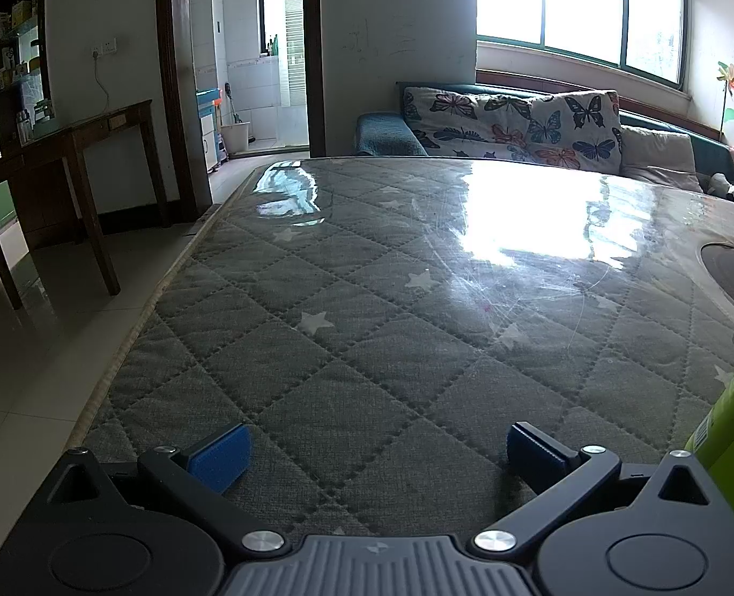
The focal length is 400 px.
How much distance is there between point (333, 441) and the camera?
14.7cm

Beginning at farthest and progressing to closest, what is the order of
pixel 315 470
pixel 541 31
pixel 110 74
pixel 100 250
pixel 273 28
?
pixel 273 28 → pixel 541 31 → pixel 110 74 → pixel 100 250 → pixel 315 470

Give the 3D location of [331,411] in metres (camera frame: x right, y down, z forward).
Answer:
(-0.015, 0.047, 0.160)

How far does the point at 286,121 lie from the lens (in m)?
3.45

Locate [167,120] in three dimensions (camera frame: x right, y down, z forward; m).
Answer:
(-1.042, -0.946, 1.759)

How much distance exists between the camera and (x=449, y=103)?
155.9 centimetres

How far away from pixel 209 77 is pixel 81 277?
8.530ft

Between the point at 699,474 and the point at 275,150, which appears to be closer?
the point at 699,474

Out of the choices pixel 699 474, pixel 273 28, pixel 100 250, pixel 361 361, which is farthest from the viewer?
pixel 273 28

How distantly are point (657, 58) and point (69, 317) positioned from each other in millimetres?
4028

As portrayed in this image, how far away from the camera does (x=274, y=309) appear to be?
0.729 ft

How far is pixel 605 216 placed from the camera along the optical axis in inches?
13.86

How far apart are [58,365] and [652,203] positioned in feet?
5.63

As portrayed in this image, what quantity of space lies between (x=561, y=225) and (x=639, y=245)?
0.08 metres

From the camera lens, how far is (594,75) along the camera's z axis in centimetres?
209.0

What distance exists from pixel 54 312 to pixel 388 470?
1938 mm

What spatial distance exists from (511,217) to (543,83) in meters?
2.13

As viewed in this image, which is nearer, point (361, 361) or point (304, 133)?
point (361, 361)

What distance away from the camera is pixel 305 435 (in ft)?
0.49

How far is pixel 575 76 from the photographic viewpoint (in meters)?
2.11

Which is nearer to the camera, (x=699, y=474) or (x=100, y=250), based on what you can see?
(x=699, y=474)

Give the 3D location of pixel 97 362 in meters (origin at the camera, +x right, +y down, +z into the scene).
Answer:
(-0.948, 0.205, 1.156)

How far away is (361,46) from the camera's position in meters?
1.62
